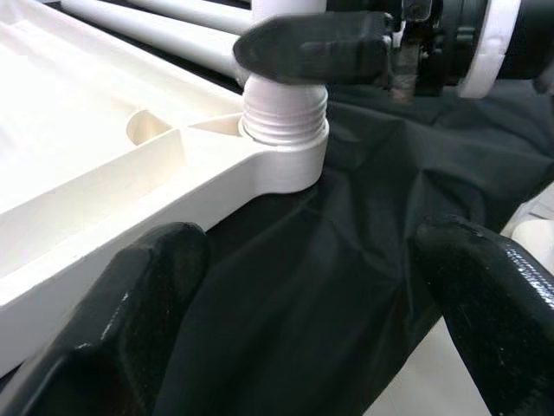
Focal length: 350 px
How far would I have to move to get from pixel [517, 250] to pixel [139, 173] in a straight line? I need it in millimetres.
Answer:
156 mm
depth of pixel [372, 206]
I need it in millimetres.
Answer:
202 mm
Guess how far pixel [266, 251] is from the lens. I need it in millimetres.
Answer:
175 mm
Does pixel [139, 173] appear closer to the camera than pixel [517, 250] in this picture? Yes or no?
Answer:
no
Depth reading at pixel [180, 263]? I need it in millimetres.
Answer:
82 mm
